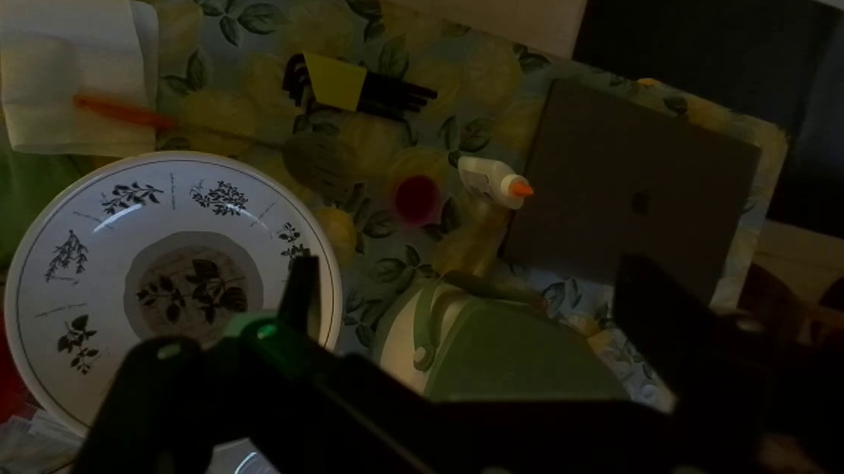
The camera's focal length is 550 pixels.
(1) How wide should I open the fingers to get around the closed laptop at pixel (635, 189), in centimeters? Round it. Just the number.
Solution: 25
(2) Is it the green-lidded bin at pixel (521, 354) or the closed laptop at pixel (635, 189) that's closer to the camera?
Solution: green-lidded bin
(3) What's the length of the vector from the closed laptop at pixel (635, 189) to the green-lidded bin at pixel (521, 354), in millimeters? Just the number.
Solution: 389
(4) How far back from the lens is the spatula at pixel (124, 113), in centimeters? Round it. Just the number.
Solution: 58
